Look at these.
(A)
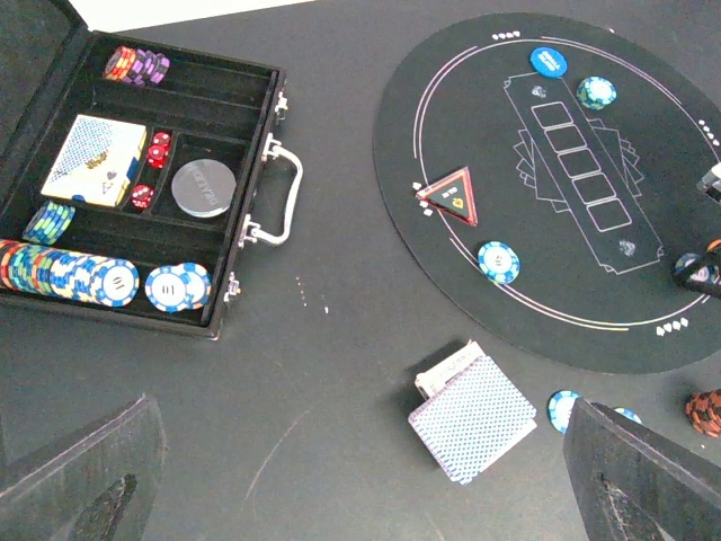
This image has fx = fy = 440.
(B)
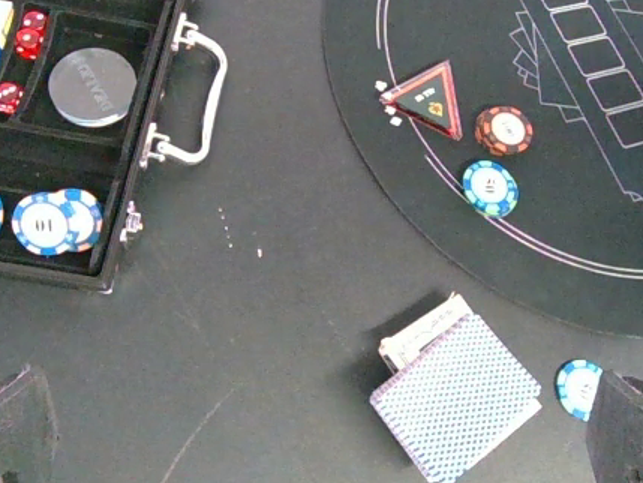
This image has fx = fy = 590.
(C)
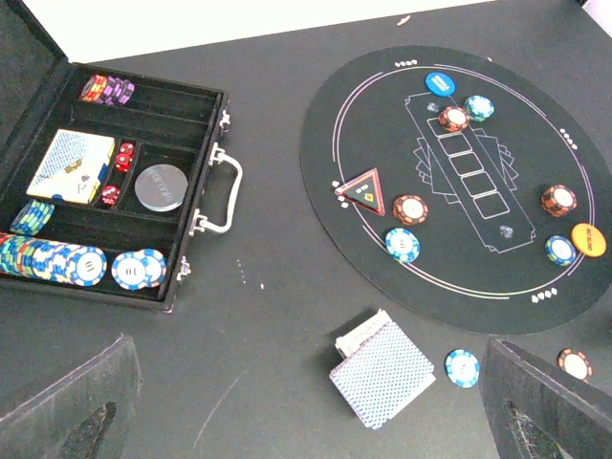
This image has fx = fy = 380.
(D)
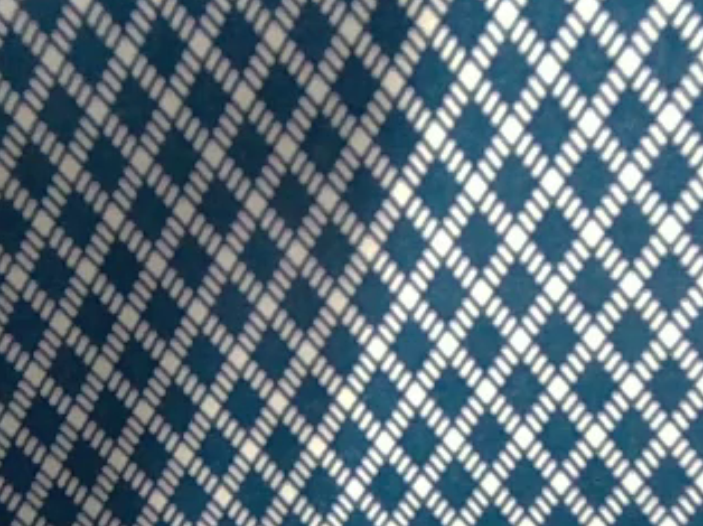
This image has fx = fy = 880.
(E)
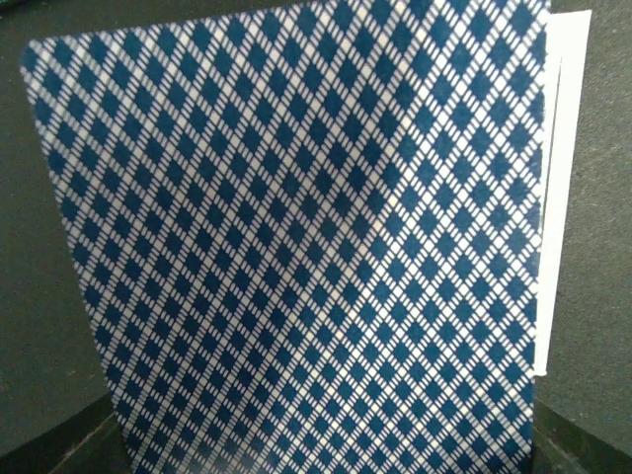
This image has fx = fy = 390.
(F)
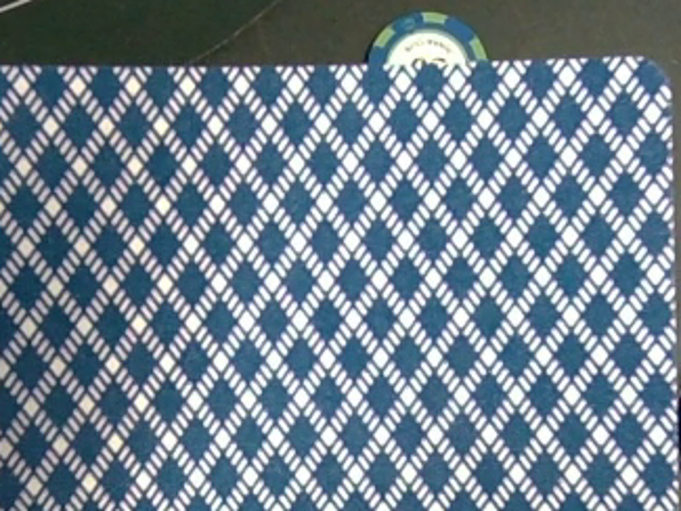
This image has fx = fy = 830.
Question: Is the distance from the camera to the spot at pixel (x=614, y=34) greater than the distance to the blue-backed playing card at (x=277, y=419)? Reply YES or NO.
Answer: YES

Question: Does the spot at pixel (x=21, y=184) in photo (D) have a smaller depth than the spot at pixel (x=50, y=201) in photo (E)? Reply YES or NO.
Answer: YES

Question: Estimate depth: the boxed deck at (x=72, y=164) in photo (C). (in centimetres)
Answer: 42.9

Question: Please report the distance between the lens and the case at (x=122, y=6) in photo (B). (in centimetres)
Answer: 44.0

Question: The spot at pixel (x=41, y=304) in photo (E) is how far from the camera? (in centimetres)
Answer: 10.9

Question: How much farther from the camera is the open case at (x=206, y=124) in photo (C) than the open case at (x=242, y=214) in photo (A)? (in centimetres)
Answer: 7.4

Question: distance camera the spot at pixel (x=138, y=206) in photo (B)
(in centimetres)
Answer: 40.8

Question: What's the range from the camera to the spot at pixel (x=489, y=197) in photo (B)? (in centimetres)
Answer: 43.6

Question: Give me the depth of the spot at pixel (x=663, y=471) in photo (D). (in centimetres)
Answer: 5.4

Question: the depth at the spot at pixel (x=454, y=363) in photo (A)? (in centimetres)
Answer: 39.1

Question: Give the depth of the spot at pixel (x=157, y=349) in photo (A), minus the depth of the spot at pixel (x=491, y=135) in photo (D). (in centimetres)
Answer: 33.4

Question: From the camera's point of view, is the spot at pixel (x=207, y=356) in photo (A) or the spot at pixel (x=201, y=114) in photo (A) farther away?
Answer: spot at pixel (x=201, y=114) in photo (A)

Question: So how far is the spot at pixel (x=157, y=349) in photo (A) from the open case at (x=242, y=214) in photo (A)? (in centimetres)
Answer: 14.0

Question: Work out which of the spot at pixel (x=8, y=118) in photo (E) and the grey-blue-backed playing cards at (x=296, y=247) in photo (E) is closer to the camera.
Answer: grey-blue-backed playing cards at (x=296, y=247) in photo (E)

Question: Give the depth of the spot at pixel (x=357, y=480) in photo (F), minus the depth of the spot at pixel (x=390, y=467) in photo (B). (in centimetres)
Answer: -31.5

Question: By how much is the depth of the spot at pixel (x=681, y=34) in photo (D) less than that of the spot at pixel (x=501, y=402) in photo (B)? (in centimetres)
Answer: 31.8

